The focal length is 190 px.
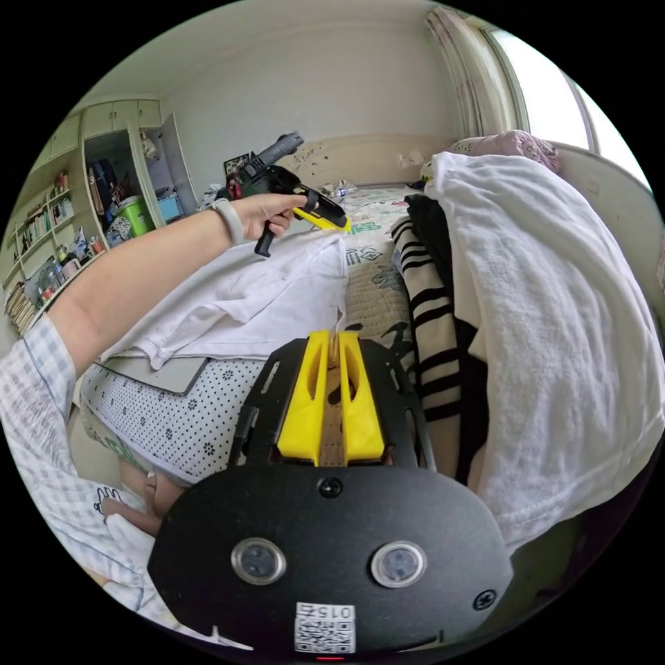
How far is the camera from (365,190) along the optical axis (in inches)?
73.92

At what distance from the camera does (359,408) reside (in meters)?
0.07

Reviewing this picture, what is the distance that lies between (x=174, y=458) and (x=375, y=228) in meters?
0.71

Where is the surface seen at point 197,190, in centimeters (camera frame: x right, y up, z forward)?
(-209.9, 230.5, 213.0)

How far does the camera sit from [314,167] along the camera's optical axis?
2.07 meters

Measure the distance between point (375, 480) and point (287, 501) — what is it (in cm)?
2.5

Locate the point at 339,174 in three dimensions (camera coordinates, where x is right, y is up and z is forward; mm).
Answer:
(126, 2193, 2113)

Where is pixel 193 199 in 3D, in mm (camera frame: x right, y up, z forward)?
(-2194, 2181, 2203)

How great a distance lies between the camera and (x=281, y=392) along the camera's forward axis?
0.08 meters

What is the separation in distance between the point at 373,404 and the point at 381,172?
3.04 metres

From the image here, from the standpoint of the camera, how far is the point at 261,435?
0.204ft

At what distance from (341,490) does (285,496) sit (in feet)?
0.05

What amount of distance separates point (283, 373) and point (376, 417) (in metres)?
0.04

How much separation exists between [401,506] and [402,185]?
2.98 metres

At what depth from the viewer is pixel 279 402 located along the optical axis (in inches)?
2.92

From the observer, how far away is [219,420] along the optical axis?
0.19 m

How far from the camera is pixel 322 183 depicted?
220.3 centimetres

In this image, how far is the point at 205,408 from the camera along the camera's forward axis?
204 mm
